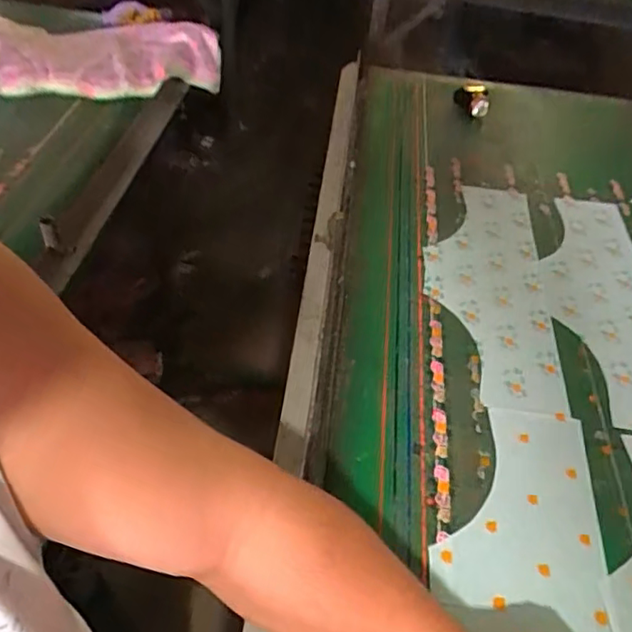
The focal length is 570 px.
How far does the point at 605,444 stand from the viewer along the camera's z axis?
2.244 feet

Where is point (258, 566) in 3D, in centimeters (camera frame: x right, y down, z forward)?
(-3.5, 15.5, 35.4)

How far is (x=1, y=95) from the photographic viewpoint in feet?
3.633

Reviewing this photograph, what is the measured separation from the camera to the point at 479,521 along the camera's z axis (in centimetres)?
60.5

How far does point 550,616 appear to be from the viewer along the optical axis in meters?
0.552

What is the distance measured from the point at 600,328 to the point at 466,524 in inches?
14.63

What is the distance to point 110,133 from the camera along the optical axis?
4.345 ft

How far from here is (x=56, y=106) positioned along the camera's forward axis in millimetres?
1105

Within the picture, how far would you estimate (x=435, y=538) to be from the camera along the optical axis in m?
0.593

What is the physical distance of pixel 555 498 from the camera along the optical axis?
631mm

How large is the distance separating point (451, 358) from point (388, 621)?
41.7cm

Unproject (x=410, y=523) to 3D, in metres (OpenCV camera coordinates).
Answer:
(0.099, 0.217, 0.597)

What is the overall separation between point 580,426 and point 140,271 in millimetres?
1586

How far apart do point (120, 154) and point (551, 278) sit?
3.223 feet

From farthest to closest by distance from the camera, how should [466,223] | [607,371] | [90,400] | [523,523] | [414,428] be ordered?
[466,223] > [607,371] > [414,428] > [523,523] > [90,400]

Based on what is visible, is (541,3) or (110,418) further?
(541,3)

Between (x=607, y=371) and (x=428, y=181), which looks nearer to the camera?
(x=607, y=371)

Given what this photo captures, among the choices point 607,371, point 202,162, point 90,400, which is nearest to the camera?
point 90,400

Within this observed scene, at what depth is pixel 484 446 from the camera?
0.666 meters

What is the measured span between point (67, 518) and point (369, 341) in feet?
1.779

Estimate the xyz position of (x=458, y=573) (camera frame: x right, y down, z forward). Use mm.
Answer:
(143, 258, 570)

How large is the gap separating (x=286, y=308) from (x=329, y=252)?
41.95 inches

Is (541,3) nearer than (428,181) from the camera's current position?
No
